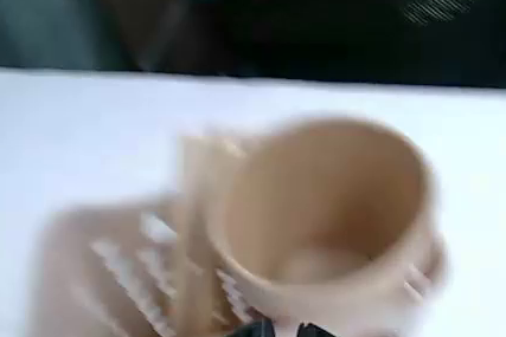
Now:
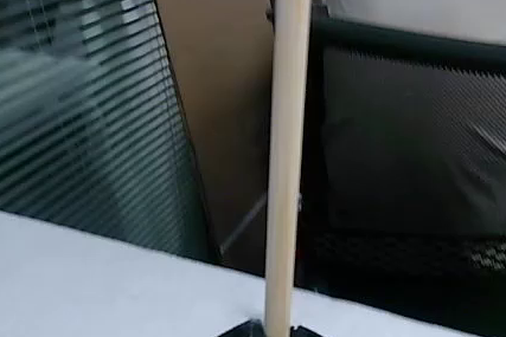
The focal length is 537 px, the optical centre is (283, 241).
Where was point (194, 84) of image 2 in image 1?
out of view
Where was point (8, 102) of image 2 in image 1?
out of view
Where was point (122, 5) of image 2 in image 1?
out of view
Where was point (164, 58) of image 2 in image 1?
out of view
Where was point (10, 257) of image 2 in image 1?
out of view
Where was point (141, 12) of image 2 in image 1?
out of view
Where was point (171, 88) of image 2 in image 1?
out of view
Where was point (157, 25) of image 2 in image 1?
out of view
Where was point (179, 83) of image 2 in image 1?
out of view
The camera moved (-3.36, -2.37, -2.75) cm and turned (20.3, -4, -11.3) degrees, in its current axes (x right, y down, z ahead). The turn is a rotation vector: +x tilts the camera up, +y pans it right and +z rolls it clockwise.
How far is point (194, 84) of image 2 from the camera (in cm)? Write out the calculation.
In image 1: out of view, so can't triangulate
Estimated depth ~ 120.0 cm
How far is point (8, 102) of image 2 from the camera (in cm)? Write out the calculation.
In image 1: out of view, so can't triangulate
Estimated depth ~ 86.8 cm
